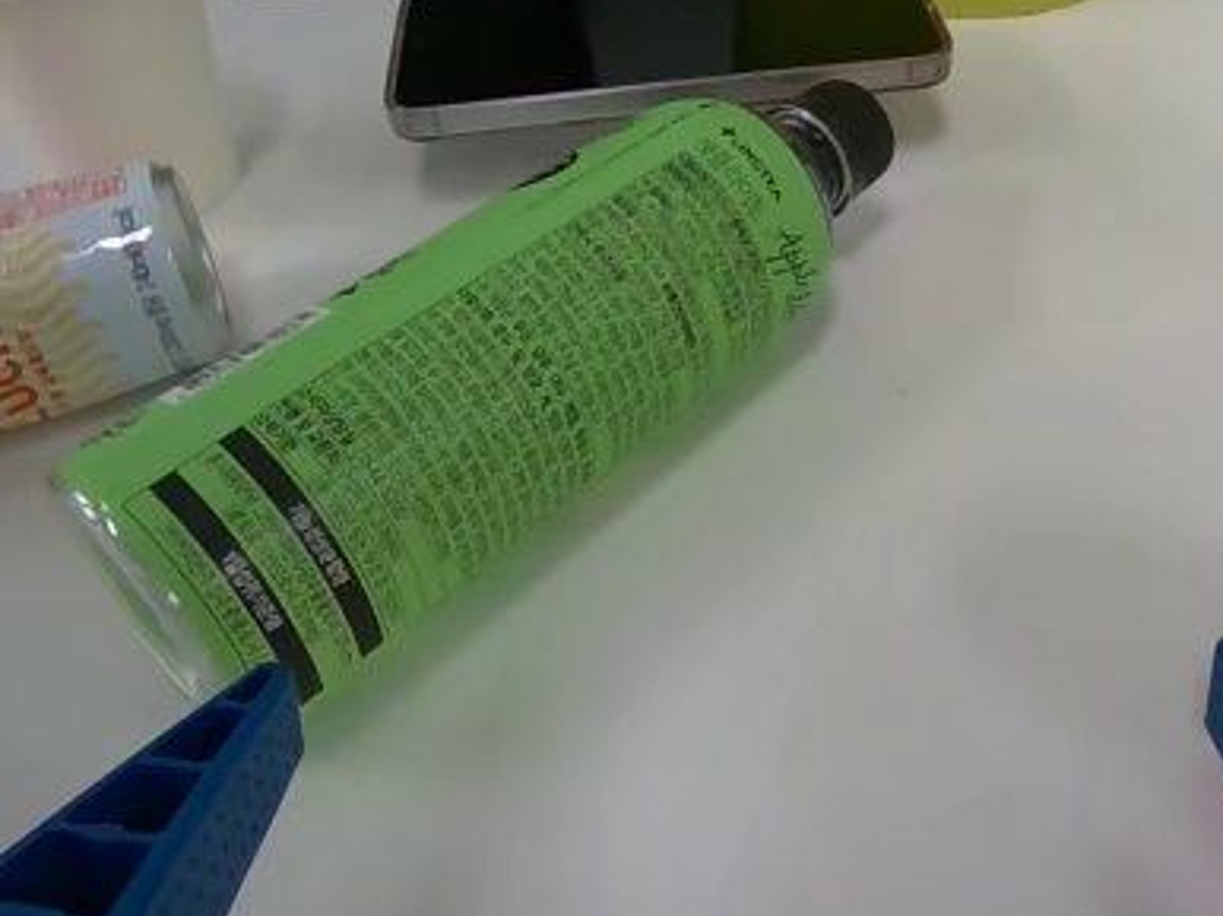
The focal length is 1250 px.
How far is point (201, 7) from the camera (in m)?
0.348
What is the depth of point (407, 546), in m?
0.220
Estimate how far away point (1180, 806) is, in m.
0.219
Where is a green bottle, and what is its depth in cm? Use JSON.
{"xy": [480, 391], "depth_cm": 23.0}
